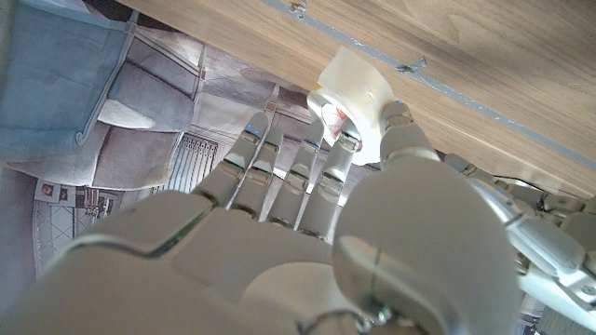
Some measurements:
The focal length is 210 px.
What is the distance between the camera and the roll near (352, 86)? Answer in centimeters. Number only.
12
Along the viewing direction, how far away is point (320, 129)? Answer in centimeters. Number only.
15
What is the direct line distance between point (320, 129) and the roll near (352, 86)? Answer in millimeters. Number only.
39
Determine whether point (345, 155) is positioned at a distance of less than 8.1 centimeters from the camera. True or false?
False
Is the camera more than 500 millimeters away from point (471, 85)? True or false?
False
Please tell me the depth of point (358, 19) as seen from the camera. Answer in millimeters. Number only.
238
